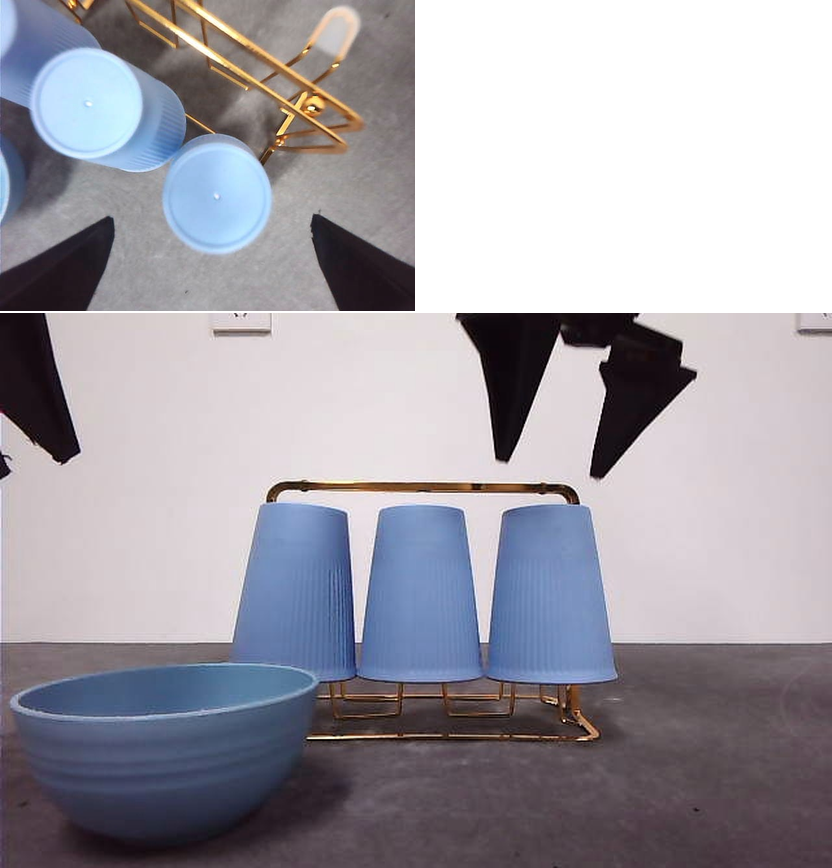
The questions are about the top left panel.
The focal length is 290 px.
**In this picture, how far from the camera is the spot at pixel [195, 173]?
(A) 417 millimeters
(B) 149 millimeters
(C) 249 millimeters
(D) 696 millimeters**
(B) 149 millimeters

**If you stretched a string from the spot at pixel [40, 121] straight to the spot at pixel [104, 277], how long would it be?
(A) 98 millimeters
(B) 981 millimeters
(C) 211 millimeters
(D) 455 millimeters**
(C) 211 millimeters

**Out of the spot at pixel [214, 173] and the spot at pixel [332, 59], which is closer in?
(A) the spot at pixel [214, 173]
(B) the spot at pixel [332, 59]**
(A) the spot at pixel [214, 173]

